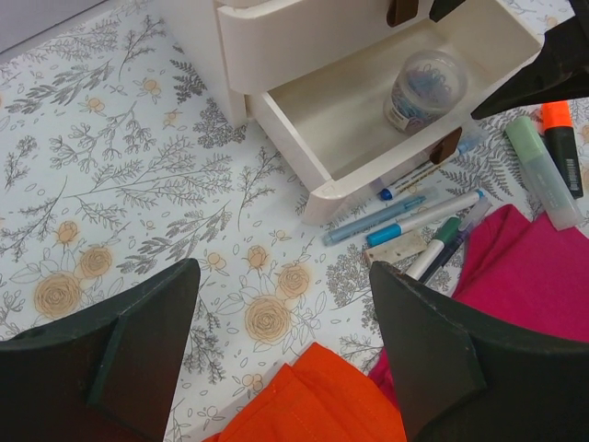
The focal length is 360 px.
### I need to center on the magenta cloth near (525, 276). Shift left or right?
Right

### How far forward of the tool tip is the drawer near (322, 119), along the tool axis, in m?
0.235m

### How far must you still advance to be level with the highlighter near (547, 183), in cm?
16.5cm

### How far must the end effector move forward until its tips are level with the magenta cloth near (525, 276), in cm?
8.6cm

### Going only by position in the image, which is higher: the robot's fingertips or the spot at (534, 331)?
The robot's fingertips

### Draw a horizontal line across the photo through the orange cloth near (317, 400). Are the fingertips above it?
Yes

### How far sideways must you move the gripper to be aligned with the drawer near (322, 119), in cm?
Right by 3.6cm

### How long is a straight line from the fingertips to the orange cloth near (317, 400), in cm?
16.4cm

